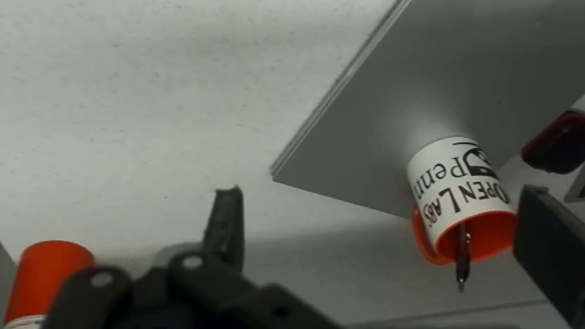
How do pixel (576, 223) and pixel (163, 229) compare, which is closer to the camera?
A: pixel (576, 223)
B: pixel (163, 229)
A: pixel (576, 223)
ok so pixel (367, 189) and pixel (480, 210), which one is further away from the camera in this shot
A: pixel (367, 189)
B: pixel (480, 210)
A: pixel (367, 189)
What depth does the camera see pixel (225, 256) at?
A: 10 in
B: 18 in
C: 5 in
C: 5 in
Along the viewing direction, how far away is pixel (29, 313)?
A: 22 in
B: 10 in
A: 22 in
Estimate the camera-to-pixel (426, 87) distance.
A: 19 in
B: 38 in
A: 19 in
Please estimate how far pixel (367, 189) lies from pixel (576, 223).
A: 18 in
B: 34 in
A: 18 in
